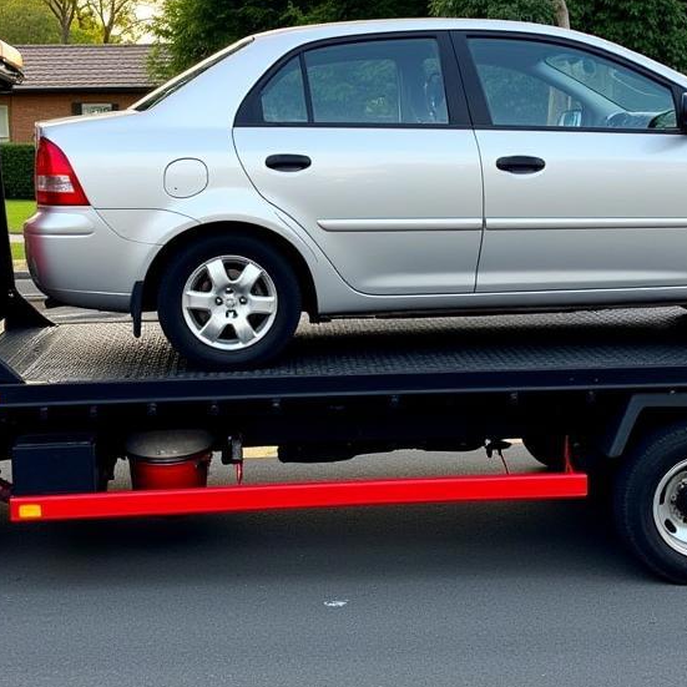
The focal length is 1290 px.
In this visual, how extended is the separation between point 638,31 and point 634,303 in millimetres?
16528

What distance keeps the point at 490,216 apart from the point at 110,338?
202 centimetres

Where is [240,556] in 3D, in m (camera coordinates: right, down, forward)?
(-0.49, 1.01, 6.15)

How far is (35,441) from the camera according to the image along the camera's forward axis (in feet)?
17.8

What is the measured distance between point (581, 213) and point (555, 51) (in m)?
0.82

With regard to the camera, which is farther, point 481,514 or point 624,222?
point 481,514

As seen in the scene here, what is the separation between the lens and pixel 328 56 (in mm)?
5803

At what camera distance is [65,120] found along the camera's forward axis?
18.6 feet

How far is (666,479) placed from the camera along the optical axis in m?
5.56

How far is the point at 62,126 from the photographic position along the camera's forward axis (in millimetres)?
5555

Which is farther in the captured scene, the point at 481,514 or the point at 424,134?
the point at 481,514

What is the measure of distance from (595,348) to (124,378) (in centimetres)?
214

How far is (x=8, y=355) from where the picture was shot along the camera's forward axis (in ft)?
19.2

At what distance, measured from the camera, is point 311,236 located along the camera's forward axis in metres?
5.56

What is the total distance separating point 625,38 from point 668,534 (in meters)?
17.2

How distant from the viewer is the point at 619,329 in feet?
21.4

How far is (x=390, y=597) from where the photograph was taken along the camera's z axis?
5551 millimetres

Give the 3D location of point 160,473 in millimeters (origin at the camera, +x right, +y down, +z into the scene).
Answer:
(-791, 558, 5601)

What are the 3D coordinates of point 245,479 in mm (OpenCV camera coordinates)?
(-553, 761, 7292)

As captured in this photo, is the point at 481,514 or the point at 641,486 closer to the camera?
the point at 641,486

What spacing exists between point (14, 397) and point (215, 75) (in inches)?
65.5
